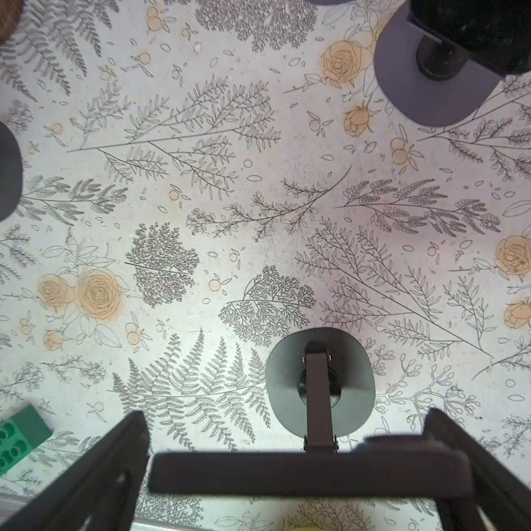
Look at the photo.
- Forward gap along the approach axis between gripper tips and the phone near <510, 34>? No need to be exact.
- 4 inches
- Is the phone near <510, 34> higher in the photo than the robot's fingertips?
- yes
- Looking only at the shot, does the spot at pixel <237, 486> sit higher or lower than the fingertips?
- lower
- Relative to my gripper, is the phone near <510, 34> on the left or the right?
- right
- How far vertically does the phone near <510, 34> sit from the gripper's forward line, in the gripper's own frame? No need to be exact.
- up 4 inches
